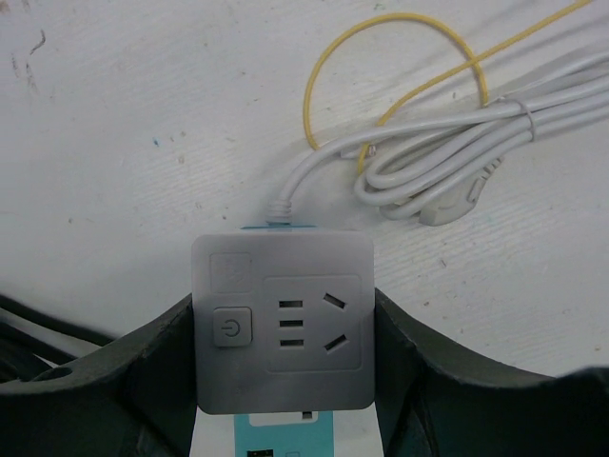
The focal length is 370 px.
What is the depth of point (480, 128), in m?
0.23
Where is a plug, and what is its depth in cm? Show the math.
Pixel: (284, 294)
Opposite edges: (195, 322), (373, 316)
Apparent size = sqrt((373 - 195)^2 + (322 - 316)^2) = 178 px
Physical size: about 5.7 cm
Distance = focal length * physical size / apparent size = 370 * 5.7 / 178 = 11.8 cm
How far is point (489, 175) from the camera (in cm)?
23.4
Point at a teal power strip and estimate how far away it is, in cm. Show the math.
Pixel: (311, 438)
Opposite edges: (235, 434), (332, 434)
Apparent size = 332 - 235 = 97 px
Physical size: about 4.7 cm
Distance = focal length * physical size / apparent size = 370 * 4.7 / 97 = 17.9 cm
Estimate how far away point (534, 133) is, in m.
0.23
